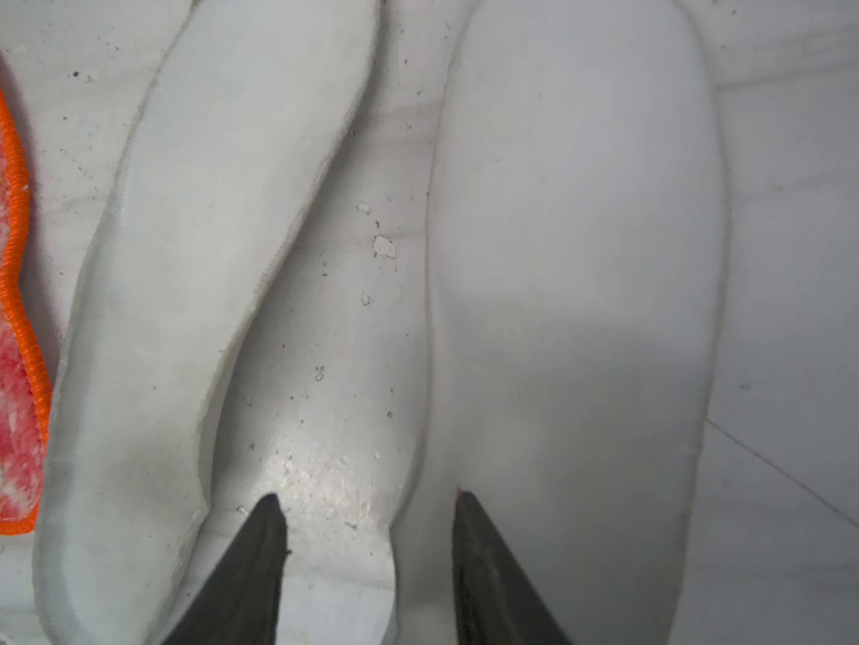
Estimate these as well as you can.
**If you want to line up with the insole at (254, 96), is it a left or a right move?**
left

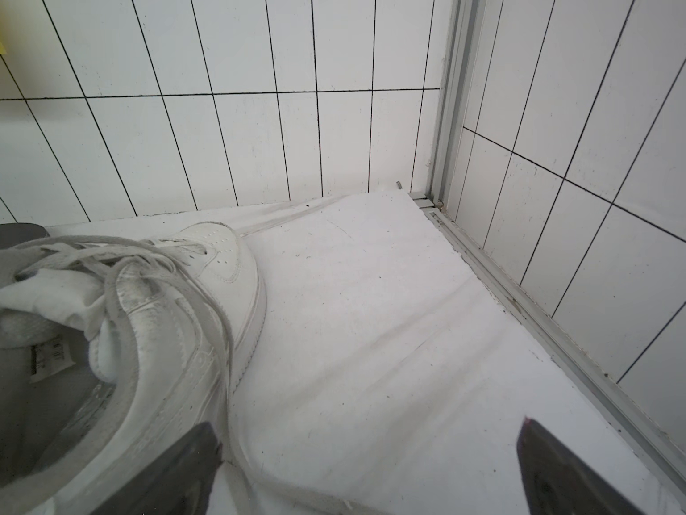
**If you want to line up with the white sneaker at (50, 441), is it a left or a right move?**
left

